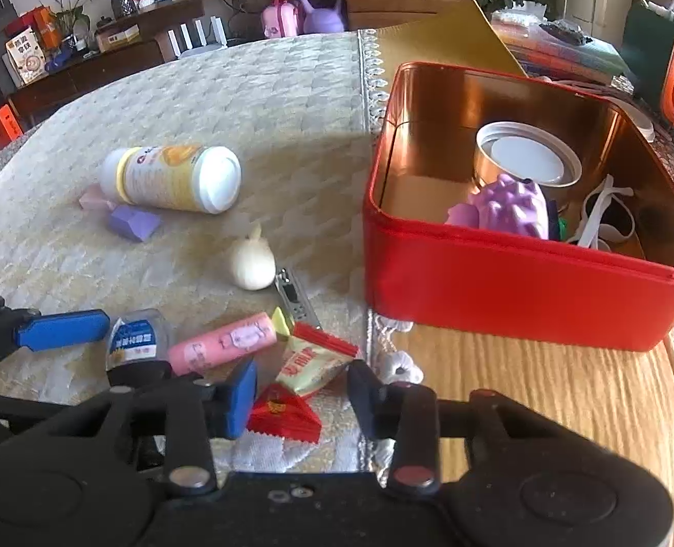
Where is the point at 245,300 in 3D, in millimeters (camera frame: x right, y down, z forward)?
(-49, 15, 203)

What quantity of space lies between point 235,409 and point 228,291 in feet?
0.41

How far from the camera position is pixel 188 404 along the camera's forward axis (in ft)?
0.25

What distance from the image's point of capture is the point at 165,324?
7.23 inches

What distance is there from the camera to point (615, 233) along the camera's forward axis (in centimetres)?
19.6

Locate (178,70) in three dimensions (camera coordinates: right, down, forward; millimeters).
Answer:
(-230, -306, 476)

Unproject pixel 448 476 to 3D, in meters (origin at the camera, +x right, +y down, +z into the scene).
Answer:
(0.047, 0.082, 0.135)

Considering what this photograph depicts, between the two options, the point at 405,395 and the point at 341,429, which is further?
the point at 341,429

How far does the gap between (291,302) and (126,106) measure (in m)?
0.42

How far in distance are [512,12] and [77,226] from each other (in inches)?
23.67

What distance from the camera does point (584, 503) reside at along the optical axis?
0.04 m

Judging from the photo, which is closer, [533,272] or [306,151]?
[533,272]

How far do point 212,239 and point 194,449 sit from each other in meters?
0.19

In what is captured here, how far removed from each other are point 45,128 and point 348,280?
57.1 centimetres

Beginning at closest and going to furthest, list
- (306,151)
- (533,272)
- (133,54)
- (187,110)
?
(533,272) → (306,151) → (187,110) → (133,54)

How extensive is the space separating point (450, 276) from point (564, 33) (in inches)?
17.40

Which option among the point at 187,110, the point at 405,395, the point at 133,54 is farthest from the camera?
the point at 133,54

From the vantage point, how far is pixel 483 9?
1145 millimetres

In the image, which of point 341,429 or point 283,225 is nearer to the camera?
point 341,429

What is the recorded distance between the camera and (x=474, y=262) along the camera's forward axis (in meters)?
0.14

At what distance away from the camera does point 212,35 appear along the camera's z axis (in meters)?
1.49

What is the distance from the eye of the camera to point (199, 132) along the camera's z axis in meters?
0.34

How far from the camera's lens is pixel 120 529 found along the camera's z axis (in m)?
0.04
